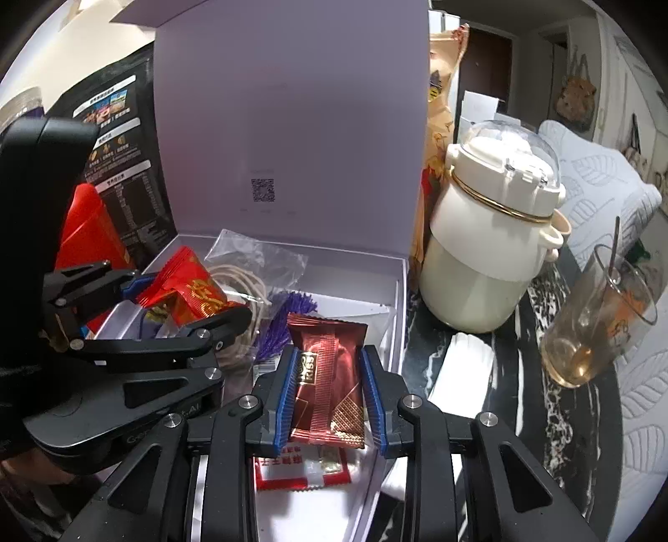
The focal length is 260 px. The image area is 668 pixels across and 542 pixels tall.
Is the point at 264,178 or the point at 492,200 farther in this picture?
the point at 264,178

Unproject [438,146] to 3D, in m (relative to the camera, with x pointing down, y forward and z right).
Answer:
(-0.096, 0.149, 0.076)

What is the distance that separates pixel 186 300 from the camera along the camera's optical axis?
127 mm

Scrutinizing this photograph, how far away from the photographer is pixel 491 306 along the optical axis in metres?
0.164

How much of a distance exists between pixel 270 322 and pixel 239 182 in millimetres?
110

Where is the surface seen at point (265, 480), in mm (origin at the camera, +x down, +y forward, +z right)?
(122, 122, -39)

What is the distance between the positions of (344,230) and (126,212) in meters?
0.229

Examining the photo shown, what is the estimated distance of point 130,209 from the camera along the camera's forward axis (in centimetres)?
20.4

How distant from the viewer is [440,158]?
15.5cm

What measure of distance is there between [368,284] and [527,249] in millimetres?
125

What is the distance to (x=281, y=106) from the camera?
13.6 centimetres

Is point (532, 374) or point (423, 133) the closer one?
point (423, 133)

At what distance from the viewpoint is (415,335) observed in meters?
0.200

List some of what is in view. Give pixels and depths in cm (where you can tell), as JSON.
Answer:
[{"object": "red-white packet", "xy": [301, 467], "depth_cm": 12.8}, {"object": "white jug", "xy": [493, 250], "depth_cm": 13.4}, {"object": "spoon", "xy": [614, 249]}, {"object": "dark red chocolate packet", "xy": [330, 388], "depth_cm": 10.5}]

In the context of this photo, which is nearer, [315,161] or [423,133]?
[423,133]

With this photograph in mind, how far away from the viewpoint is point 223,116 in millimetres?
146

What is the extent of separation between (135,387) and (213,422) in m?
0.031

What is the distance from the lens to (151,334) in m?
0.199
